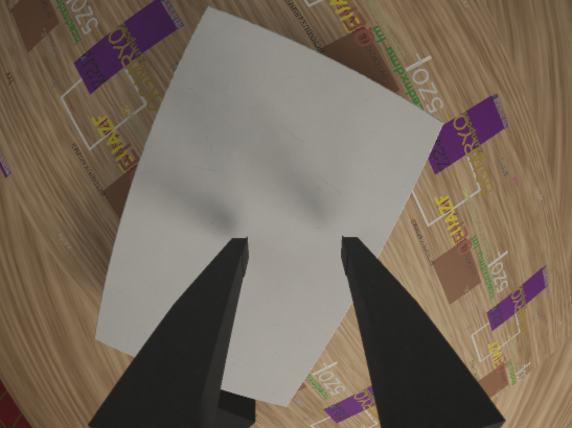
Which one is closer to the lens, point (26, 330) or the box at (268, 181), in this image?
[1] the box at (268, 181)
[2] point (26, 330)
1
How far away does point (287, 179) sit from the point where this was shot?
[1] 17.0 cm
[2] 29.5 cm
1
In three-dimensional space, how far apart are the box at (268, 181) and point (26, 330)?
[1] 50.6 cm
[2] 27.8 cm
2
